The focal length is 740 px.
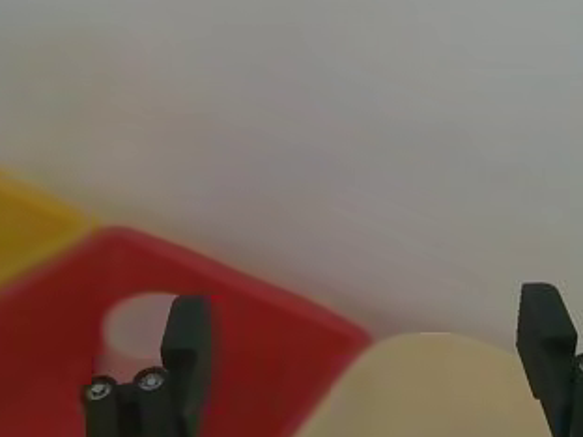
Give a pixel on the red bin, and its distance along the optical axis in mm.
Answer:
[14,387], 380 mm

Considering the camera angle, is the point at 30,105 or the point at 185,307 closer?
the point at 185,307

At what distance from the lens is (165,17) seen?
428 mm

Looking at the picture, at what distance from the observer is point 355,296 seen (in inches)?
17.38

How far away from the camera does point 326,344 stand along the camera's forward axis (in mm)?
384

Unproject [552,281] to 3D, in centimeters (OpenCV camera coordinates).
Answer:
(13.2, 3.2, 36.9)

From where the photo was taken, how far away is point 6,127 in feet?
1.727

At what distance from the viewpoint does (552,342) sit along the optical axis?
0.155m

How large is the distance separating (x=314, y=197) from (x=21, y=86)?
0.744ft

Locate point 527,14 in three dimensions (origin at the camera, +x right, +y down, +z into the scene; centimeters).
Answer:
(10.7, -9.3, 32.1)

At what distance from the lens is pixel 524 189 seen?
0.357m

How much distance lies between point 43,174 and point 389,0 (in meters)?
0.293

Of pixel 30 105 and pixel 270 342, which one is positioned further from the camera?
pixel 30 105

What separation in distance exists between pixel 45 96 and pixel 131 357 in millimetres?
249

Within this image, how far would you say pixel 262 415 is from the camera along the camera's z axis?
15.57 inches

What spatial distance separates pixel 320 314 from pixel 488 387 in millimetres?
93

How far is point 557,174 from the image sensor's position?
13.56 inches

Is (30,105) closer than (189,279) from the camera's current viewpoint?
No
